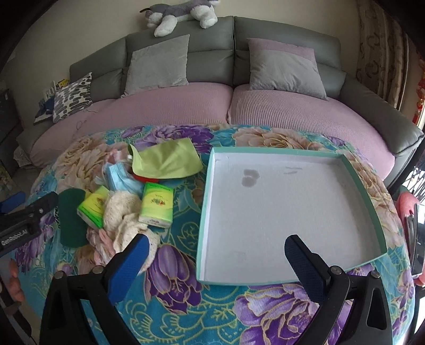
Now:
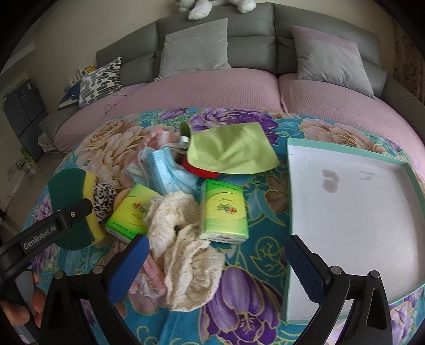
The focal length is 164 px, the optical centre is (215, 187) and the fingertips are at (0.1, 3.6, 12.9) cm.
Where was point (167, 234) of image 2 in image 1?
[115, 215]
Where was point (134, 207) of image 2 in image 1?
[97, 200]
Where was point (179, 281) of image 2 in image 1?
[122, 246]
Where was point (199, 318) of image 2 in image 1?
[144, 283]
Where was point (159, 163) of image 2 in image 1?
[113, 174]
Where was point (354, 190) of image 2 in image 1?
[274, 183]
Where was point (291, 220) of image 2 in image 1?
[202, 209]
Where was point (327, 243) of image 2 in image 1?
[239, 225]
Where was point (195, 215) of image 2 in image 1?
[138, 208]
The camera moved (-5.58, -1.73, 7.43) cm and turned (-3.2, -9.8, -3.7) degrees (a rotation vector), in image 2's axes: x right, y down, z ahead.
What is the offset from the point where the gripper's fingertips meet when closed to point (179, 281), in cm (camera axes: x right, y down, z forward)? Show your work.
Same point in image 1: (122, 246)
Lens distortion: large, but it mostly cancels out here
Without the rotation = (122, 246) rotated by (3.2, 9.8, 3.7) degrees = (154, 227)
Parallax in y = 227 - 281 = -54 px
Pixels from centre = 227 - 187 = 40 px
Depth = (focal length · move down - pixels from centre · move ahead) / parallax = (164 · (-1.73) - 40 · 7.43) / (-54) = (-283.72 - 297.2) / (-54) = -580.92 / (-54) = 10.8 cm
Right of the camera ≈ -2.7 cm
Down from the camera ≈ 7.2 cm
From the fingertips = (right, down, depth) - fingertips = (-2.7, 7.2, 10.8) - (0.1, 3.6, 12.9) = (-2.8, 3.6, -2.1) cm
Between the fingers? no
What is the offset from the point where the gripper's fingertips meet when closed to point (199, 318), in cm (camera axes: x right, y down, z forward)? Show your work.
Same point in image 1: (144, 283)
Lens distortion: too large to triangulate
Depth by eye ≈ 12.3 cm
Right of the camera ≈ -1.6 cm
Down from the camera ≈ 13.0 cm
From the fingertips = (right, down, depth) - fingertips = (-1.6, 13.0, 12.3) - (0.1, 3.6, 12.9) = (-1.7, 9.4, -0.6) cm
Between the fingers? no
